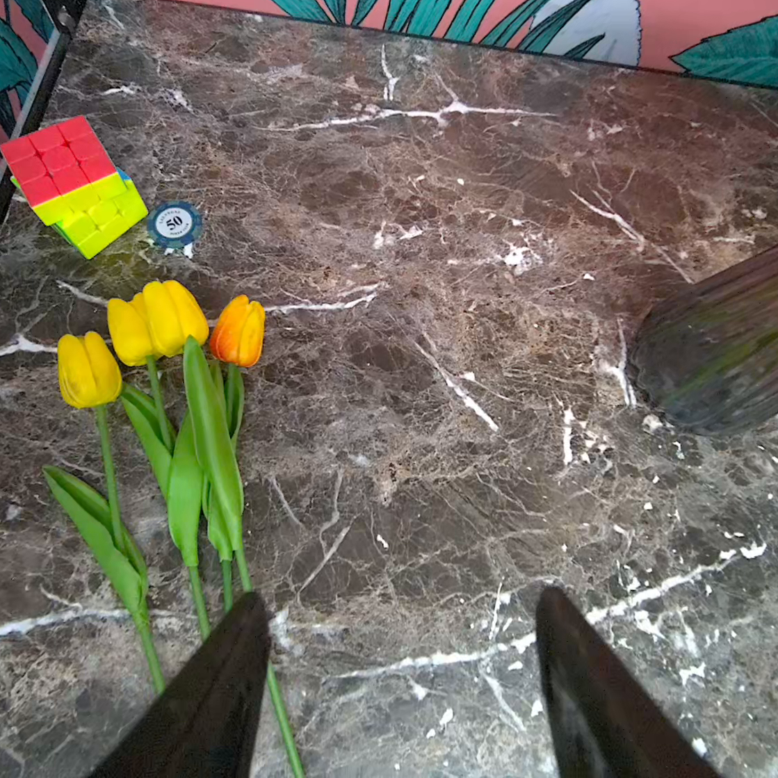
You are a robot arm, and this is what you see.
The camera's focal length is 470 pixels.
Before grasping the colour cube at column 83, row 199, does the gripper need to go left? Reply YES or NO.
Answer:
YES
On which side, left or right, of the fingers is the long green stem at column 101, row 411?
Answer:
left
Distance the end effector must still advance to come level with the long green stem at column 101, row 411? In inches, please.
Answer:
around 7.4 in
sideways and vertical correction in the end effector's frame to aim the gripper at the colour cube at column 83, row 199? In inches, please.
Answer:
8.2 in to the left, 1.2 in up
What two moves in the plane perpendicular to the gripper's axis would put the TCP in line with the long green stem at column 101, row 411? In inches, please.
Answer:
7.5 in to the left, 3.2 in down
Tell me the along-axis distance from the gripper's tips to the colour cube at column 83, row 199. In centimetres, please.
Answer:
around 25.6 cm
